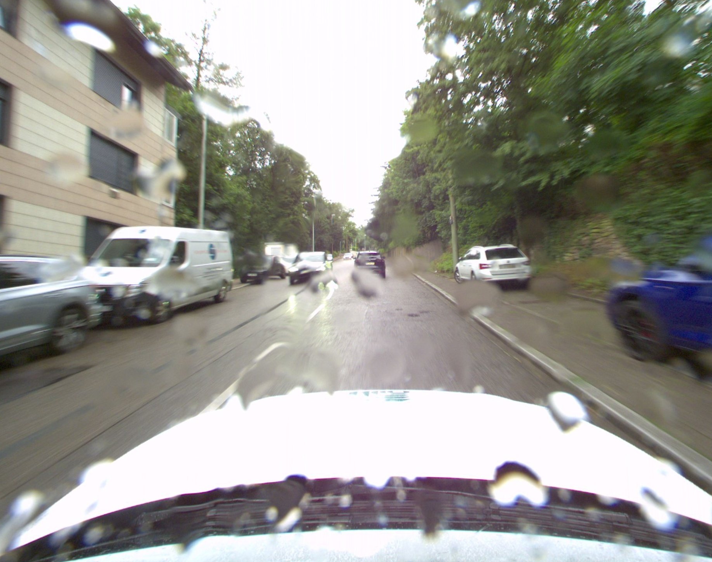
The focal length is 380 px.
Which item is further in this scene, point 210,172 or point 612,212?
point 210,172

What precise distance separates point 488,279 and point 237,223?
1669 cm

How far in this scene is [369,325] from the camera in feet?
26.1

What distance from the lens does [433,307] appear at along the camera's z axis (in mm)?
10138

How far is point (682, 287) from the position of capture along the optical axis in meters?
3.77

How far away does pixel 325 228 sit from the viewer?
67.6m

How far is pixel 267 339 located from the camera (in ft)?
23.0

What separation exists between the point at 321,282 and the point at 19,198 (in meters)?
12.1

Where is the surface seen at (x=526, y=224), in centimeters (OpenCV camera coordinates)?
(773, -253, 1652)

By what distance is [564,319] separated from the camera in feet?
23.4

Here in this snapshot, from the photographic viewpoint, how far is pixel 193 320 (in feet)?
32.0

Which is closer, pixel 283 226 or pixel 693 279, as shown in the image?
pixel 693 279

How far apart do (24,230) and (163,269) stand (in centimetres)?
355

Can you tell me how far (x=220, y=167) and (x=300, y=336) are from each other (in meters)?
17.6

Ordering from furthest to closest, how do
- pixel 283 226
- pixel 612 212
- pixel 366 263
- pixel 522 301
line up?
1. pixel 283 226
2. pixel 366 263
3. pixel 612 212
4. pixel 522 301

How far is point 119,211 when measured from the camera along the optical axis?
12.9 m

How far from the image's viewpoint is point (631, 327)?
4.63m

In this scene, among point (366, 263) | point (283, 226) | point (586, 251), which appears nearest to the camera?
point (586, 251)

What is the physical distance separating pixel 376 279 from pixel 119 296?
13790 mm

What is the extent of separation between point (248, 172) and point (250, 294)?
41419 mm

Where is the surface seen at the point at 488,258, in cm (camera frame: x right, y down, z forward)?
(422, -73, 1182)

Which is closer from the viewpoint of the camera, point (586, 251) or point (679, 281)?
point (679, 281)

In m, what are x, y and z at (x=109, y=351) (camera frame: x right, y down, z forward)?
(-4.14, 1.14, 6.69)
